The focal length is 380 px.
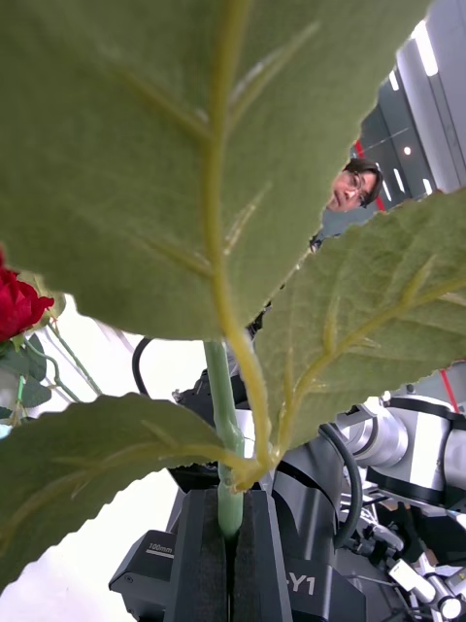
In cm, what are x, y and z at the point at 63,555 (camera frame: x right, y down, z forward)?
(-16.8, 24.6, 37.8)

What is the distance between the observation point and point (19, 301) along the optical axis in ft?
1.29

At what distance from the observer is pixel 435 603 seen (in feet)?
4.50

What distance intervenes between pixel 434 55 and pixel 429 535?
5.07 m

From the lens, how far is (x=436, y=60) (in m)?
4.41

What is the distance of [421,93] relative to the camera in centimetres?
479.0

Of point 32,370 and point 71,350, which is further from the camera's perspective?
point 71,350

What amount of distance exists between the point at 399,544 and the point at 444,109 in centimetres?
508.8

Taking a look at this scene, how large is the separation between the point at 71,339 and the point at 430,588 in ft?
5.19

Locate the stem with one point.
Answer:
(221,413)

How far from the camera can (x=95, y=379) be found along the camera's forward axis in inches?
20.25

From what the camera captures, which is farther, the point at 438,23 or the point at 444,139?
the point at 444,139

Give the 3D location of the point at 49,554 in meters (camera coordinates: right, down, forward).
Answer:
(-0.176, 0.238, 0.367)

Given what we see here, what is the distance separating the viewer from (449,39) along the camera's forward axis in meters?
4.10

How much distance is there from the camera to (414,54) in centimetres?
459.6

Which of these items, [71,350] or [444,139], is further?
[444,139]

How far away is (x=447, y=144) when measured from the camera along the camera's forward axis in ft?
15.98

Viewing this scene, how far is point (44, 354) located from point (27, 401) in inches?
2.67
